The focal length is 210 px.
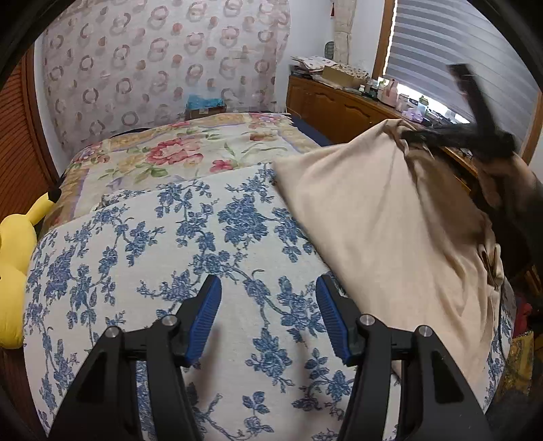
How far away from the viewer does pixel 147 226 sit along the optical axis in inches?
7.56

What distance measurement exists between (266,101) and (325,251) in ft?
6.750

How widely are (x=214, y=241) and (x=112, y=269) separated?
10.7 cm

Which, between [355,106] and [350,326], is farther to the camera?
[355,106]

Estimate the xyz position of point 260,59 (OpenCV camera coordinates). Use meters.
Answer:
(-0.088, -1.520, 1.467)

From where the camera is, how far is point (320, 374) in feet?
0.389

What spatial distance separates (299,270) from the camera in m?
0.178

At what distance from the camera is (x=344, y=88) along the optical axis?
1.315 metres

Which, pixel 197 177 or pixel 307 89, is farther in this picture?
pixel 307 89

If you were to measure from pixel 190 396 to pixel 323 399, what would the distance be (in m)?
0.092

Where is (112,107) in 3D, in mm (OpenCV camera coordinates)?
(-1313, -982, 1149)

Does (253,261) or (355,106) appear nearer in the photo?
(253,261)

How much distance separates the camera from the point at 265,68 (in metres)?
1.554

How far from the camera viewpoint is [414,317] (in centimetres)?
14.0

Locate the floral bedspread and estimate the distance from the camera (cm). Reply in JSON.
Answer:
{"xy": [238, 244], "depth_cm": 19.0}

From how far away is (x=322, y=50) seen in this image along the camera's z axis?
63.10 inches

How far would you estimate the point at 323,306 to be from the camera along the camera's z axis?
97 mm

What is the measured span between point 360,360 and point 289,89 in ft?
7.601
